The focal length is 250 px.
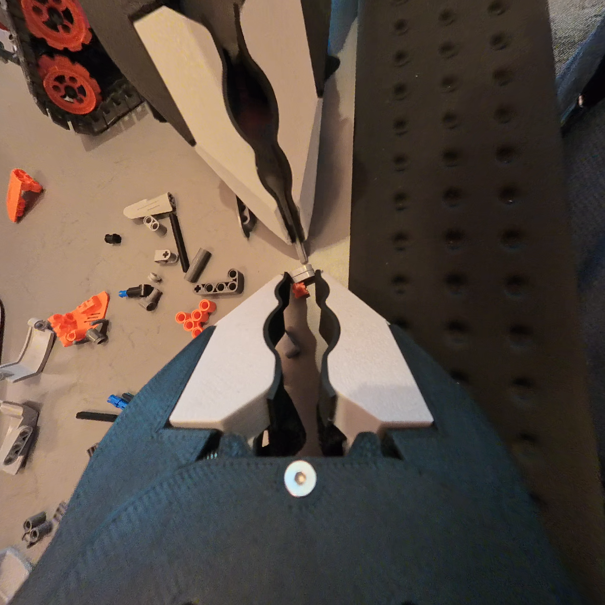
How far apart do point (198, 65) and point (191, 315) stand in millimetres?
122

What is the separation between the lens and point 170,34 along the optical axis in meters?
0.095

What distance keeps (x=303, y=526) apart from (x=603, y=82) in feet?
0.724

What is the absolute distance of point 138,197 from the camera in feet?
0.650

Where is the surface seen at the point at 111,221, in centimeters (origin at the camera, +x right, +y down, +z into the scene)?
(-15.0, -6.4, 20.0)

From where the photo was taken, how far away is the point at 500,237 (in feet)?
0.380

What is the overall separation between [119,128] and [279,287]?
22.4 cm

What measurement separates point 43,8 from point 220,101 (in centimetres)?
17.6

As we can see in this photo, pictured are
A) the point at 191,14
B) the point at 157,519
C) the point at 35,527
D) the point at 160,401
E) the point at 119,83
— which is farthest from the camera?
the point at 119,83

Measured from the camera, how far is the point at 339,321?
0.096 meters

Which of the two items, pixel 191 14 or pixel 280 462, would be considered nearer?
pixel 280 462

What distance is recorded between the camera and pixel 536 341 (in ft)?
0.349

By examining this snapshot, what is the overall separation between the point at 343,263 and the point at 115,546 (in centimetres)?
13.9

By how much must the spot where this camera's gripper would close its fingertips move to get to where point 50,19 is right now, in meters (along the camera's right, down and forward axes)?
(-0.167, -0.172, 0.016)

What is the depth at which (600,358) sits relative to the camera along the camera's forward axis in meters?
0.126

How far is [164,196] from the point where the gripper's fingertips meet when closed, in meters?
0.121

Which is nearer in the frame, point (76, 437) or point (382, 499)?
point (382, 499)

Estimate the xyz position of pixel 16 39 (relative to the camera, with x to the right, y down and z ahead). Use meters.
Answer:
(-0.178, -0.164, 0.158)

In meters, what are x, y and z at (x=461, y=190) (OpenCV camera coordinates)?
(0.077, -0.054, 0.123)

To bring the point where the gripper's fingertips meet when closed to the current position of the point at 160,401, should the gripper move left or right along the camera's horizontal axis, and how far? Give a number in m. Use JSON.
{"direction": "left", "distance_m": 0.038}

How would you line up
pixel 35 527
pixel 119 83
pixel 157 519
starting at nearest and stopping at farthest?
pixel 157 519 < pixel 35 527 < pixel 119 83

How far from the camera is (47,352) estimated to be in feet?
0.622

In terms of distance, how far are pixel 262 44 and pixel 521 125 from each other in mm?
124

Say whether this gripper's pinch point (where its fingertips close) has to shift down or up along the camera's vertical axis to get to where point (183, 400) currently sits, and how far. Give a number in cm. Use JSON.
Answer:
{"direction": "down", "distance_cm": 4.2}

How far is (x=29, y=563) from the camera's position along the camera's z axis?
6.51 inches

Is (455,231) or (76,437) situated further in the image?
(76,437)

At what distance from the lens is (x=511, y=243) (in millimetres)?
115
